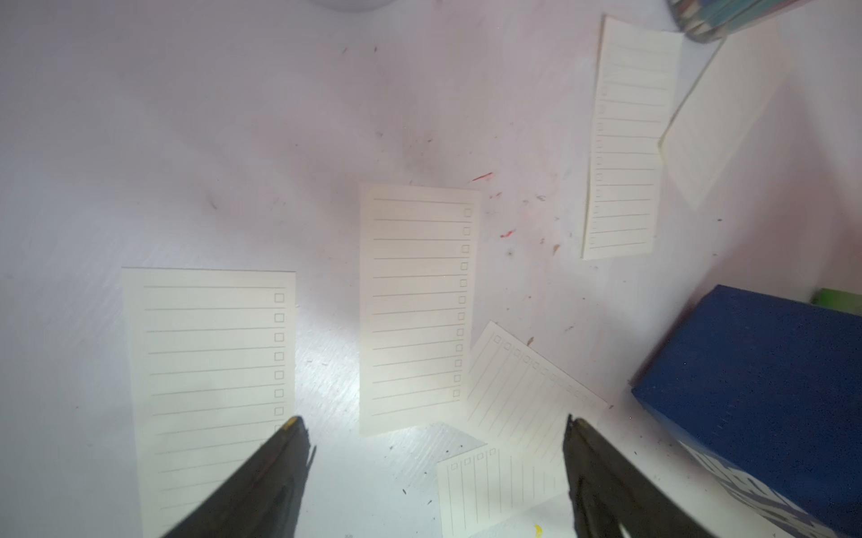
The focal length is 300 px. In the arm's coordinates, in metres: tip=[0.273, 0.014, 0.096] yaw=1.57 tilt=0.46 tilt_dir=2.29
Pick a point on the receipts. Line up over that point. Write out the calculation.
Receipts: pixel (415, 307)
Spot straight below the gripper: (381, 332)
Offset right in the picture ≈ 0.020 m
Offset up in the picture ≈ 0.012 m
Picture right, in the arm's axes = (cos(yaw), sin(yaw)) = (cos(1.57), sin(1.57)) = (0.001, 1.000)
Picture up, in the arm's axes = (-sin(yaw), cos(yaw)) = (-1.000, 0.001)
Move = offset right * picture right + offset up * picture up = 0.020 * (0.001, 1.000) + 0.012 * (-1.000, 0.001) = (-0.012, 0.020) m
Goal = tip + move = (0.273, 0.014) + (-0.012, 0.020) = (0.261, 0.034) m
Length of the move = sqrt((-0.012)^2 + 0.020^2) = 0.023 m
Lined up before moving (within 0.02 m)? 0.023 >= 0.02, so no
